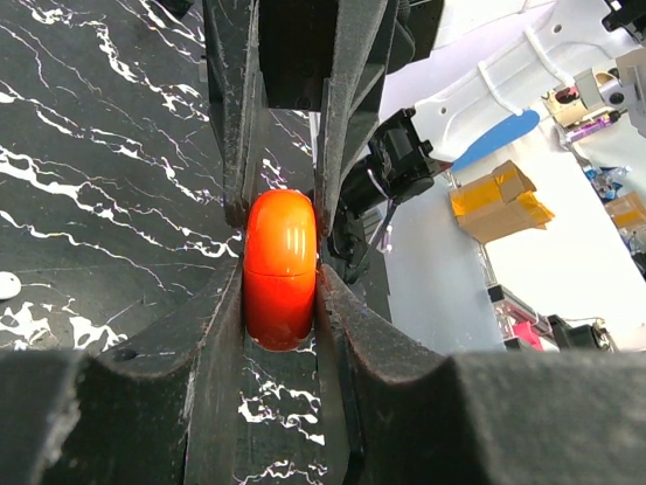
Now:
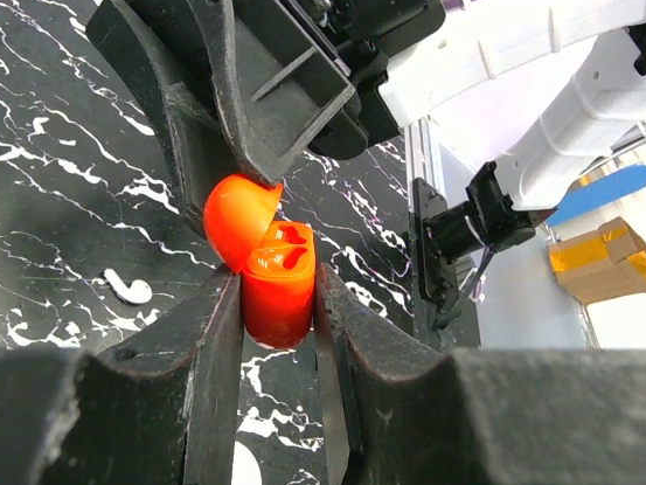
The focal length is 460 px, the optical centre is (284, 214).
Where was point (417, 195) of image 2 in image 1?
[322, 151]
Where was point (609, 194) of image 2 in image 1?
[502, 138]
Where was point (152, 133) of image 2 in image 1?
[10, 100]
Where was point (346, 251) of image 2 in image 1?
hidden
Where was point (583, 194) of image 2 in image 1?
[481, 140]
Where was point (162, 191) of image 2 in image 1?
[28, 167]
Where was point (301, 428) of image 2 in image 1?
hidden
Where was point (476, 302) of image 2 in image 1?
[384, 253]
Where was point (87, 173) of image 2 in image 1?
out of view
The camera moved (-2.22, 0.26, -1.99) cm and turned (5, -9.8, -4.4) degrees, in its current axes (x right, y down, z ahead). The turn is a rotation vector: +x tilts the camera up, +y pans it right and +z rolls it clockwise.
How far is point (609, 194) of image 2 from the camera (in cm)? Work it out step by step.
Same point in image 1: (502, 138)
Lens distortion: small
Corrected for the turn = (502, 138) rotated by (-5, 9.8, 4.4) degrees = (610, 195)
Disparity in x = 610 - 609 = 1 px, too small to triangulate
Estimated depth ~ 234.6 cm
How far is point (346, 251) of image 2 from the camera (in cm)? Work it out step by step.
Same point in image 1: hidden, so can't triangulate
Estimated depth ~ 46.9 cm
